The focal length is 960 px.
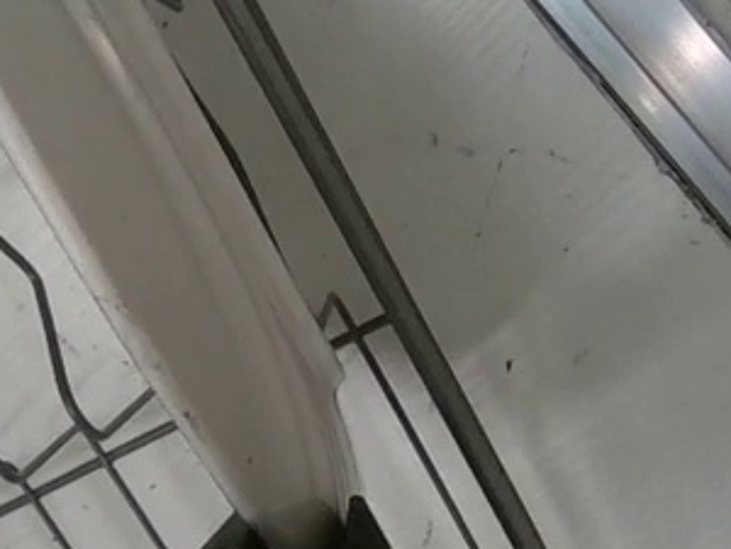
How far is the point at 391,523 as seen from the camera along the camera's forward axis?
0.977ft

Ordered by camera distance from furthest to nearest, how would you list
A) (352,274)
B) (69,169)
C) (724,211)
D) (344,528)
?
1. (352,274)
2. (724,211)
3. (344,528)
4. (69,169)

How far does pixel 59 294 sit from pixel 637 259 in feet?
0.577

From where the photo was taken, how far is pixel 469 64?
265mm

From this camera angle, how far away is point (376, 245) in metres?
0.279

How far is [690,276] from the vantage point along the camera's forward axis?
0.869 ft

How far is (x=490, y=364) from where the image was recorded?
0.921 ft

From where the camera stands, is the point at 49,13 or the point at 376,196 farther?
the point at 376,196

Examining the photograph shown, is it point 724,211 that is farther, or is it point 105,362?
point 105,362

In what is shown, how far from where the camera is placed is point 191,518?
12.31 inches

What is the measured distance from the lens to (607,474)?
0.921 feet

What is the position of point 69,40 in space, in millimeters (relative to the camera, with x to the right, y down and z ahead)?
(-34, -27, 114)

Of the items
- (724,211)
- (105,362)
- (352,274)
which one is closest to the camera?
(724,211)

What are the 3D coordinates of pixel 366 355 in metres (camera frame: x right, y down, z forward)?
(0.000, 0.024, 0.286)

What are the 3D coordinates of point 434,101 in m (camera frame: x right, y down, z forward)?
(0.019, -0.046, 0.269)

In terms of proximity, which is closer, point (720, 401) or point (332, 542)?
point (332, 542)

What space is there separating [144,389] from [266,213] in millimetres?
72

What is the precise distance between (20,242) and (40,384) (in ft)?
0.154

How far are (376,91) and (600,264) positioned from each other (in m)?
0.078

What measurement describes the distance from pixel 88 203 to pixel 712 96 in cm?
19.9

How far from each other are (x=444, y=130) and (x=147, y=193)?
16.5cm

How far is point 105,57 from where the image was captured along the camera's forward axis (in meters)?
0.119

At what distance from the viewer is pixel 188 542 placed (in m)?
0.314
